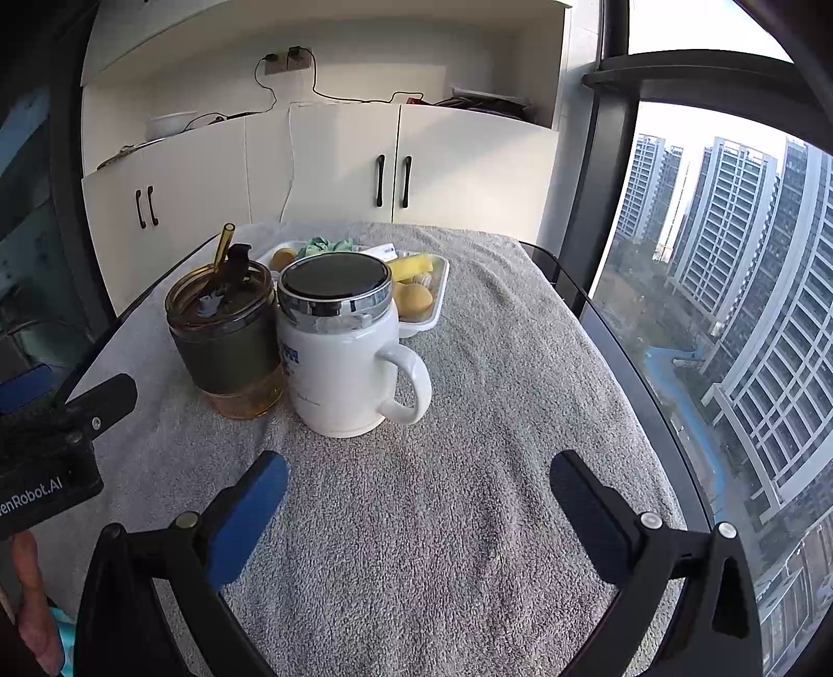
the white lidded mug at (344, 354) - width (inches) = 3.1
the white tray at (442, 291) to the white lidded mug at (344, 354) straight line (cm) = 21.1
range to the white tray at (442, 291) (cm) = 37.1
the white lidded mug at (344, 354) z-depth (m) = 0.189
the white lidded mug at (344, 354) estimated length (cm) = 13.6
